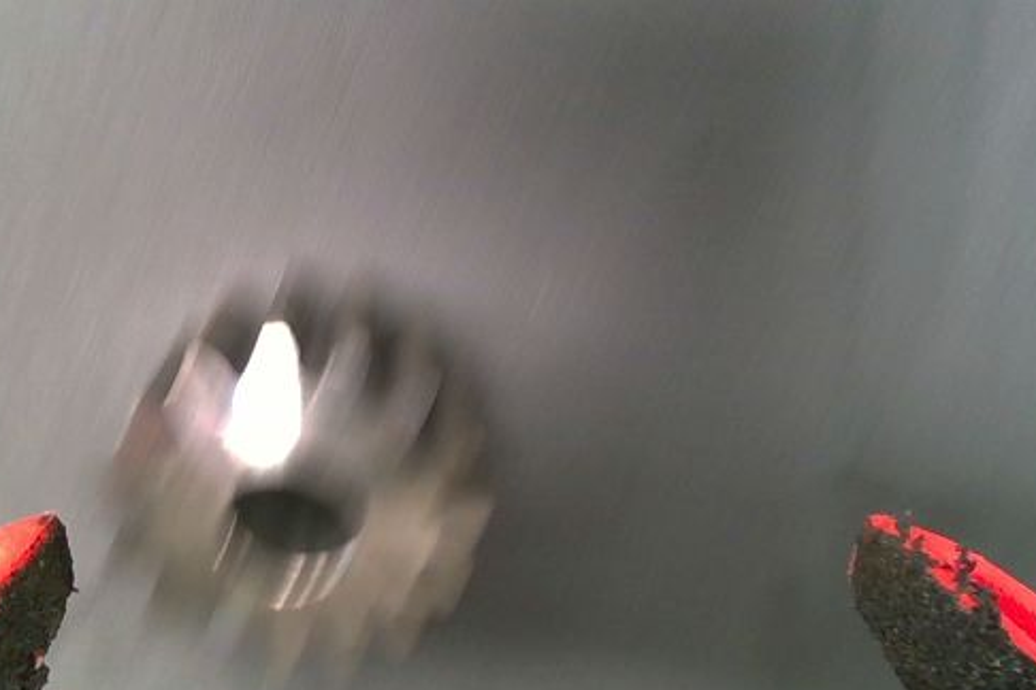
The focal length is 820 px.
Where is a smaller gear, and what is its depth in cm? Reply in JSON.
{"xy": [303, 478], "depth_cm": 9.3}
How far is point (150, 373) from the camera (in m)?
0.11
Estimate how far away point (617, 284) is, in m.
0.11
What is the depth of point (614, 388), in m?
0.11
